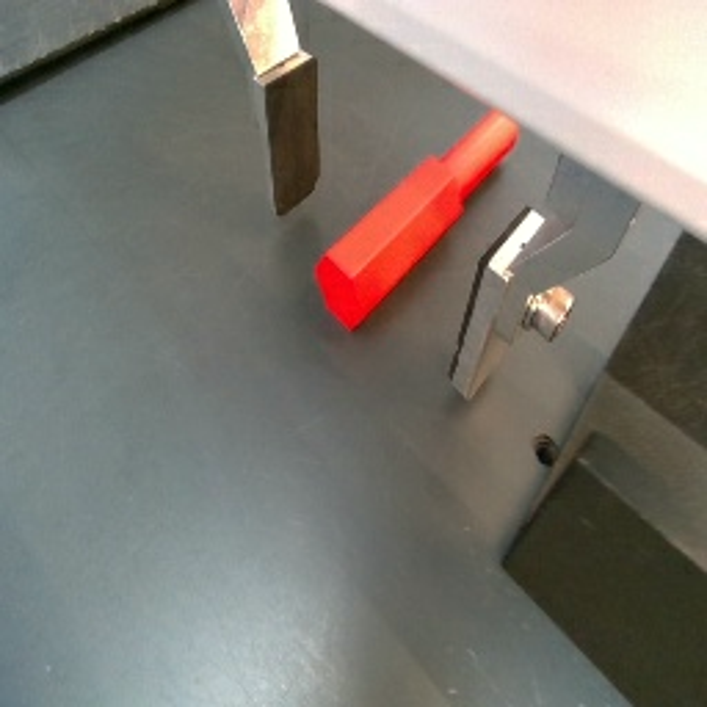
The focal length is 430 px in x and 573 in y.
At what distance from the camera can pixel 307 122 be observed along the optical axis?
16.1 cm

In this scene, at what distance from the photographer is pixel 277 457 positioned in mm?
128

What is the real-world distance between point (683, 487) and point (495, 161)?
108mm

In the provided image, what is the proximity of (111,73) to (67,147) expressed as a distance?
0.164 feet

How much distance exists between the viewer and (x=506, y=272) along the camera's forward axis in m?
0.106

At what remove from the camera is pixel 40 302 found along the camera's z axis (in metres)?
0.156

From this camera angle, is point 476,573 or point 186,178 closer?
point 476,573

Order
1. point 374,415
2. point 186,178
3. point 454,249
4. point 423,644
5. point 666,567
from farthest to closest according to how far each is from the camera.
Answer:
point 186,178, point 454,249, point 374,415, point 423,644, point 666,567

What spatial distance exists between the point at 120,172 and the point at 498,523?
7.27 inches

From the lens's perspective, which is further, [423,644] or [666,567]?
[423,644]

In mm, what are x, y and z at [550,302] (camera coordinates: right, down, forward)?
(53, -10, 111)

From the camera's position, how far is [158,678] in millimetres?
103

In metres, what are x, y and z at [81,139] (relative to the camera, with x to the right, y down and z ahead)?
(-0.123, -0.076, 0.200)

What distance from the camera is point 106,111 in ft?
0.690

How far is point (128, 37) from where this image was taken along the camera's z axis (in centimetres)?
24.4

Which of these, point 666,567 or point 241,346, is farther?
point 241,346

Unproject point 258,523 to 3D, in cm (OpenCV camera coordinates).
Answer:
(-2.4, 3.5, 11.9)

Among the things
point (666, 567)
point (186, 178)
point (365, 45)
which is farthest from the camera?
point (365, 45)

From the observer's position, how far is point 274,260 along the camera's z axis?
6.47 inches

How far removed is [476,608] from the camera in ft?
0.359

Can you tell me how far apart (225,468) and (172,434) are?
1.9cm

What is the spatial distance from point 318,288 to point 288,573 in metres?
0.076

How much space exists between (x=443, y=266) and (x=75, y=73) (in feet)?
0.689
